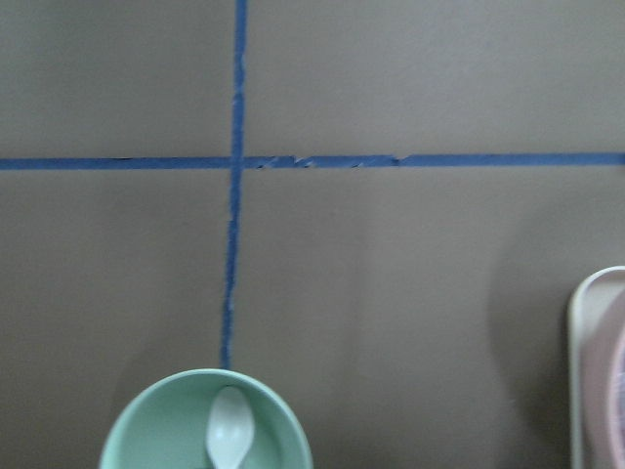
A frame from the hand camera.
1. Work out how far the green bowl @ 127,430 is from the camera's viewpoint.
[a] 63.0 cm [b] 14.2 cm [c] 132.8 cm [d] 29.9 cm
d
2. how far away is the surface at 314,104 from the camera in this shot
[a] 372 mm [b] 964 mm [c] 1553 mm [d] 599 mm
a
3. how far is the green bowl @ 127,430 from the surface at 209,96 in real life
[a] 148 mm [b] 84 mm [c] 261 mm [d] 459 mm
c
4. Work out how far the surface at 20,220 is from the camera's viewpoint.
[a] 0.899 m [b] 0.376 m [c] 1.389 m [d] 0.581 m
b
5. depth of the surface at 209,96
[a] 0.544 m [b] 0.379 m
b
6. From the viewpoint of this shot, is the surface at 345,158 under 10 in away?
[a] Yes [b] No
b
